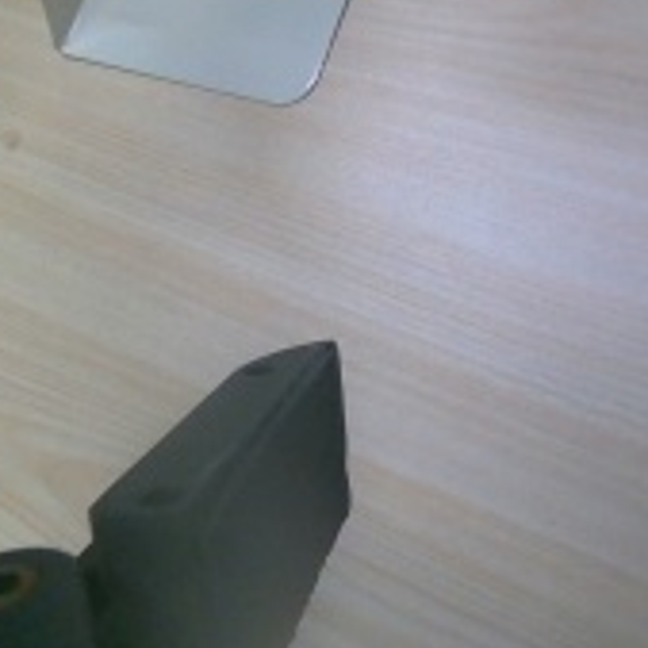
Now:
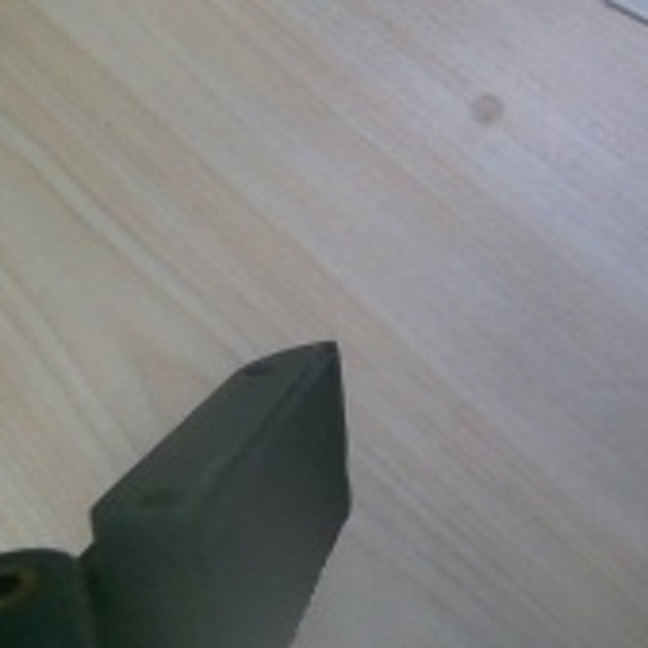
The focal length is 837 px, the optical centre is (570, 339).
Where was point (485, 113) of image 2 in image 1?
[10, 143]
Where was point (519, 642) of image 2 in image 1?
[93, 430]
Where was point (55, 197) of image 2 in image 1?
out of view
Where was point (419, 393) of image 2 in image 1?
[10, 317]
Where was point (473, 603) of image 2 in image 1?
[65, 420]
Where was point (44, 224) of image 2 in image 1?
out of view
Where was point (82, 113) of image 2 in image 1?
out of view
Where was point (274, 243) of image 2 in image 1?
out of view
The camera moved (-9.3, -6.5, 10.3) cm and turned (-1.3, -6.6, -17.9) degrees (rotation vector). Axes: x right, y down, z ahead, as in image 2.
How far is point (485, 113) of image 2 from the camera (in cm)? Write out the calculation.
Same point in image 1: (10, 143)
Lens distortion: small
Without the rotation = (10, 143) rotated by (1.3, 6.6, 17.9) degrees = (218, -4)
Disparity in x = 218 - 485 = -267 px
Pixels from centre = 218 - 570 = -352 px
Depth = (focal length × move right - pixels from centre × move ahead) / disparity = (837 × (-9.3) - (-352) × 10.3) / (-267) = (-7784.1 - (-3625.6)) / (-267) = -4158.5 / (-267) = 15.6 cm
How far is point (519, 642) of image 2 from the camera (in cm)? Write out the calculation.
Same point in image 1: (93, 430)
Lens distortion: small
Without the rotation = (93, 430) rotated by (1.3, 6.6, 17.9) degrees = (211, 279)
Disparity in y = 279 - 642 = -363 px
Pixels from centre = 279 - 339 = -60 px
Depth = (focal length × move down - pixels from centre × move ahead) / disparity = (837 × (-6.5) - (-60) × 10.3) / (-363) = (-5440.5 - (-618)) / (-363) = -4822.5 / (-363) = 13.3 cm
